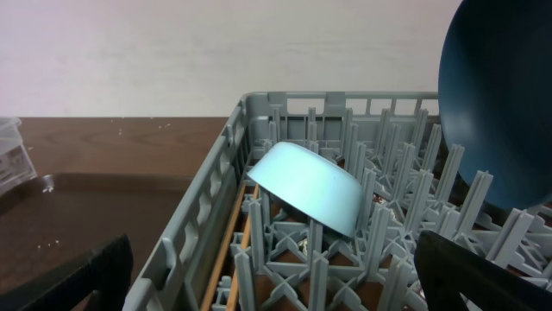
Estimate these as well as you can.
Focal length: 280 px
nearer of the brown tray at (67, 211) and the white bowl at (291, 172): white bowl
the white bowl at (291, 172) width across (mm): 50
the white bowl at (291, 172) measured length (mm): 99
